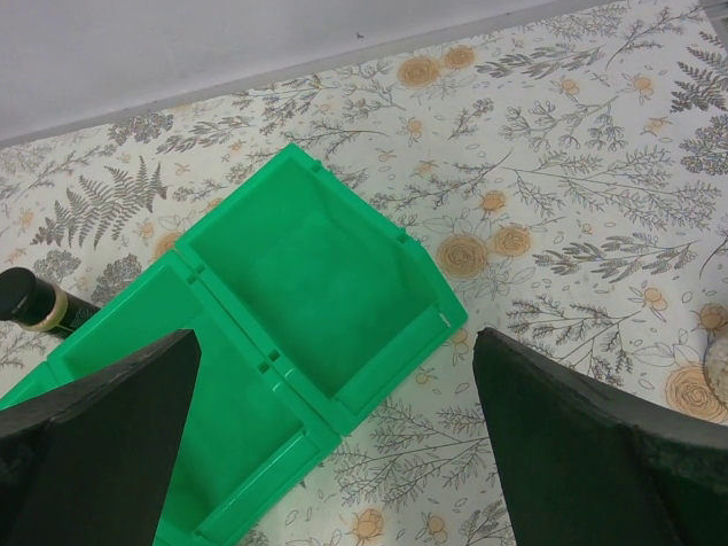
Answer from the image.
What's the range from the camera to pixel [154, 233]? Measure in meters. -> Around 0.468 meters.
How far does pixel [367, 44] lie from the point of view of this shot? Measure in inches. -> 20.5 inches from the camera.
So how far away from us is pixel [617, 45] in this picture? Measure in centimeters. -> That's 45.6 centimeters.
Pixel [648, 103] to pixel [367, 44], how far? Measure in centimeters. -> The distance is about 27.1 centimeters.
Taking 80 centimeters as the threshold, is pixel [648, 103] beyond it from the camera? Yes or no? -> No.
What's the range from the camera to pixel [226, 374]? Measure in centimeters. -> The camera is 39.4 centimeters from pixel [226, 374].
